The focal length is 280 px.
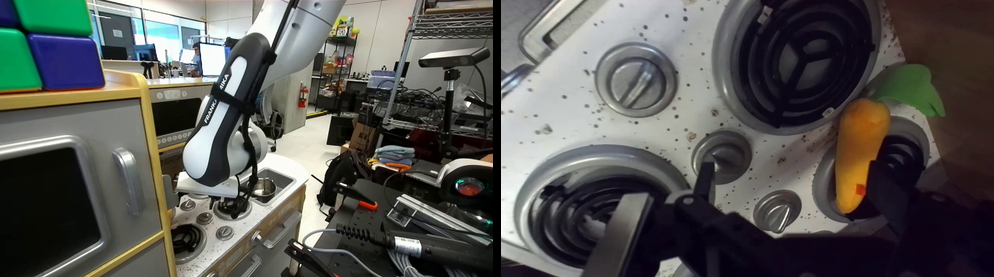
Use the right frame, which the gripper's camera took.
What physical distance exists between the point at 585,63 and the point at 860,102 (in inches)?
7.99

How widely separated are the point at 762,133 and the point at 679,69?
8.9 cm

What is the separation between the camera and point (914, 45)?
0.22m

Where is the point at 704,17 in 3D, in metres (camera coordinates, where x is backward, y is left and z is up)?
(-0.187, 0.028, 0.081)

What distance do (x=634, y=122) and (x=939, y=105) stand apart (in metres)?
0.23

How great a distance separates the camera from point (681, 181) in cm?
24.5

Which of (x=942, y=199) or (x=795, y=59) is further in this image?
(x=795, y=59)

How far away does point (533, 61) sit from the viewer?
17.8 centimetres

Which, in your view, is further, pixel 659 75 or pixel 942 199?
pixel 659 75

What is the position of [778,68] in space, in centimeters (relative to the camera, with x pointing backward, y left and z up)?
(-20.8, -2.3, 5.2)

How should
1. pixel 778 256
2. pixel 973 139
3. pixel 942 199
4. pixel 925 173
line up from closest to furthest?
pixel 778 256, pixel 942 199, pixel 973 139, pixel 925 173

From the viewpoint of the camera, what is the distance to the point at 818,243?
0.09 metres

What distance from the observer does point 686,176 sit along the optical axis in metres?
0.25

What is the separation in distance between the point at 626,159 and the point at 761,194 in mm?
132

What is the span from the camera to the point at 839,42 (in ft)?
0.67

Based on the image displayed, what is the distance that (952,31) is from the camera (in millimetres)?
176

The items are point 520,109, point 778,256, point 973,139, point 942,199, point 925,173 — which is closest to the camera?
point 778,256

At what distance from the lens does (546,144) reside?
20.3cm

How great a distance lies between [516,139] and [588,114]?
0.05 m

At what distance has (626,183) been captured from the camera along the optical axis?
0.23m

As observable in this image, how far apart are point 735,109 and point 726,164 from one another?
0.161 ft

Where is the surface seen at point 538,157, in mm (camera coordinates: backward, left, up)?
(-206, 153, -14)
